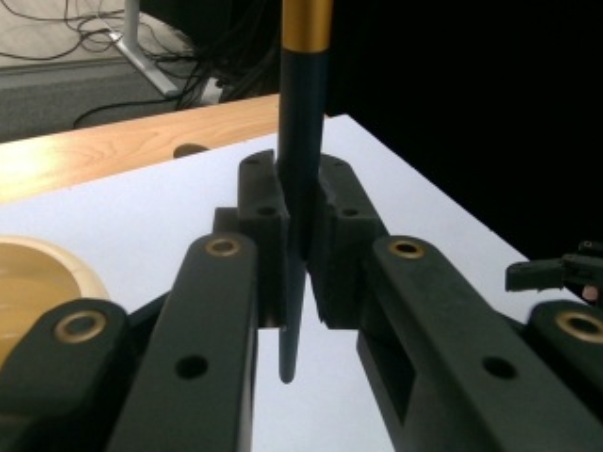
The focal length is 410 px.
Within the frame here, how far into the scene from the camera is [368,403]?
0.979ft

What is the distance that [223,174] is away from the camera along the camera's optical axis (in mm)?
417

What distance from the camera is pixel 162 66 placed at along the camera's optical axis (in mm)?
1802

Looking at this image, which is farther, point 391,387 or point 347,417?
point 347,417

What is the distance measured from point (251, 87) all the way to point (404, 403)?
157.4 centimetres

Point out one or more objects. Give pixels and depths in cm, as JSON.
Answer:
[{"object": "dark brush handle", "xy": [302, 142], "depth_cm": 9.8}]

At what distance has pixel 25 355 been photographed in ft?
0.17

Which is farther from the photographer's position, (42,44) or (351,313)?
(42,44)

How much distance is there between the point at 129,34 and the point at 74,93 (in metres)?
0.42

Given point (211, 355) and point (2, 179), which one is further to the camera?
point (2, 179)

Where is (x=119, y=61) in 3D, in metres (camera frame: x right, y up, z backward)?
(-0.796, 0.723, -1.723)

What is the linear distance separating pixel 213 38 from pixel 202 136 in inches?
60.80

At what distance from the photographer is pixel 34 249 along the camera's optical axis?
18.0 centimetres

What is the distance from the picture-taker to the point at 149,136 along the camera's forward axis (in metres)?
0.45

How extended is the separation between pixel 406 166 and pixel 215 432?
533 mm

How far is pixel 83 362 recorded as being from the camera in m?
0.05

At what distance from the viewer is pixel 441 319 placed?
0.06 m

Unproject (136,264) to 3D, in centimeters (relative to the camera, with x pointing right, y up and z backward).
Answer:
(-12.8, -3.0, -30.7)
